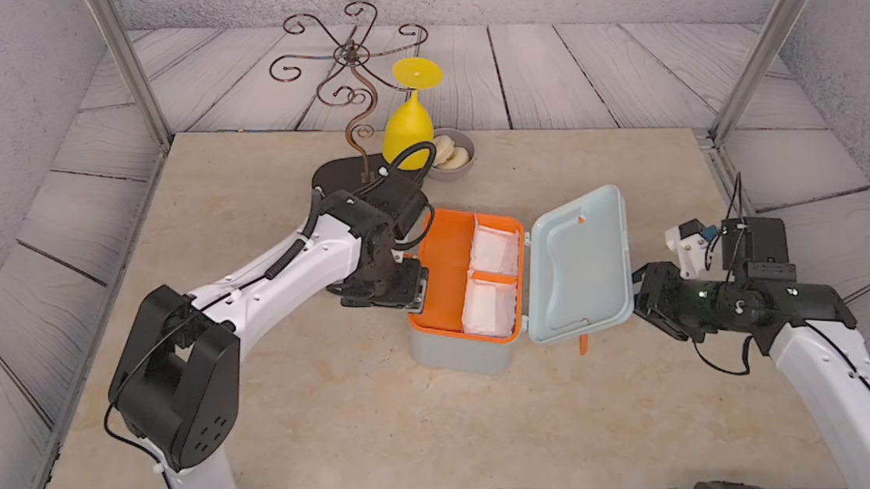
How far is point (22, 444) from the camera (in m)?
0.830
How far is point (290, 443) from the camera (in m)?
0.843
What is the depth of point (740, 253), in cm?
64.9
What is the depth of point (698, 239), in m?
0.748
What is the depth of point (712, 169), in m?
1.186
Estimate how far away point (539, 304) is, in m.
0.840
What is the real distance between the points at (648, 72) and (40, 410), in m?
1.189
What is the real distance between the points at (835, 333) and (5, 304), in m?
0.959
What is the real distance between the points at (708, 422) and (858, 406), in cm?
42.7
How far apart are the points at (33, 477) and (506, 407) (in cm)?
69.3
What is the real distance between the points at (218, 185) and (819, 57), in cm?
109.3
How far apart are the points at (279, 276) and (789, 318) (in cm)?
47.0
